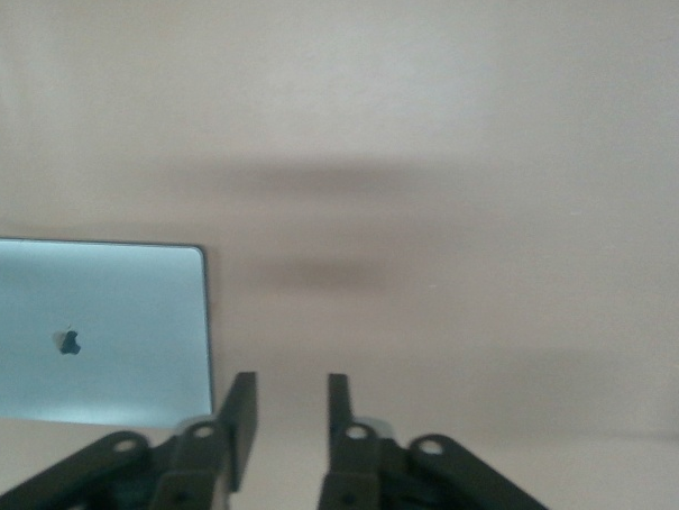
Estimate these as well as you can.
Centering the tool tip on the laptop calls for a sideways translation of 23.4 cm to the left.
